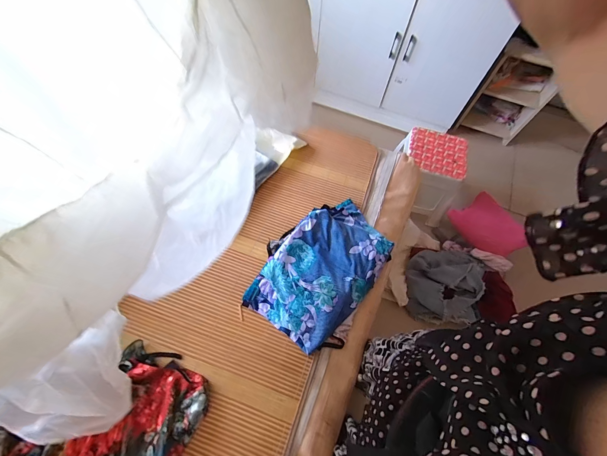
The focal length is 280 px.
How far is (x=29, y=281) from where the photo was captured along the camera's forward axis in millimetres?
274

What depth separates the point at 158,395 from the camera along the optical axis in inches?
22.46

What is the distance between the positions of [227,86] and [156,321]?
536mm

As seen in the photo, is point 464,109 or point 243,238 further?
point 464,109

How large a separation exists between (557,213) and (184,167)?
0.408m

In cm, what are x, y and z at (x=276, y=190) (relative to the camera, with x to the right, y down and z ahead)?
(-8.0, -10.9, 82.4)

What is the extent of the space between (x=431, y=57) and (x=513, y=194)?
75.8cm

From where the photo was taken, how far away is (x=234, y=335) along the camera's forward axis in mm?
657

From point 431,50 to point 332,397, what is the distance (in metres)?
1.451

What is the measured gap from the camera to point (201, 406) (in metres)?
0.562

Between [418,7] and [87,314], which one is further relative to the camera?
[418,7]

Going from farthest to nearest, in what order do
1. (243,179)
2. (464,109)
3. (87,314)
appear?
(464,109) → (243,179) → (87,314)

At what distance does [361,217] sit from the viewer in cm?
77.7

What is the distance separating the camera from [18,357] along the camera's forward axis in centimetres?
25.1

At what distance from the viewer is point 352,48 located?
144.8 centimetres

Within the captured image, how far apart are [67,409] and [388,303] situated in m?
1.034

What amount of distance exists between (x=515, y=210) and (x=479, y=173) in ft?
0.855

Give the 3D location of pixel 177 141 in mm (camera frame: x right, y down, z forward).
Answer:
(-173, -118, 387)

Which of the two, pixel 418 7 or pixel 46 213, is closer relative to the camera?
pixel 46 213

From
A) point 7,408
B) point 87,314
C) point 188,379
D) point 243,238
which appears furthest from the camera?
point 243,238

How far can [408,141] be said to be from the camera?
3.933 ft

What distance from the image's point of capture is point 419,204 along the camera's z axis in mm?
1252

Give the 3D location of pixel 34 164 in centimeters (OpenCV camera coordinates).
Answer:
(-27.1, -6.4, 28.5)
